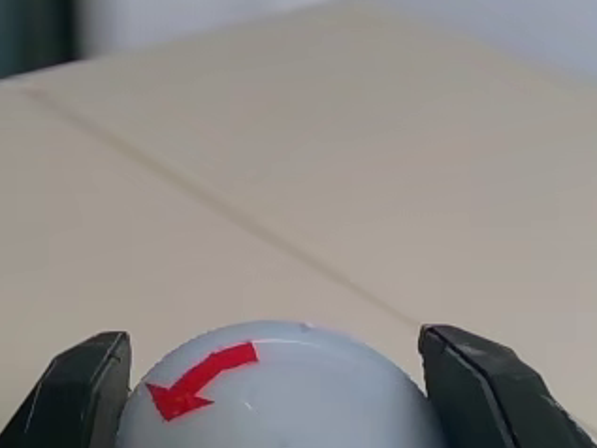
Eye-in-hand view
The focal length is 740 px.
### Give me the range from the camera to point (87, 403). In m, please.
That's 0.09 m.

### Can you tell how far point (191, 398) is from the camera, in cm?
I'd estimate 11 cm.

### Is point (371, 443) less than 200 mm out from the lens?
yep

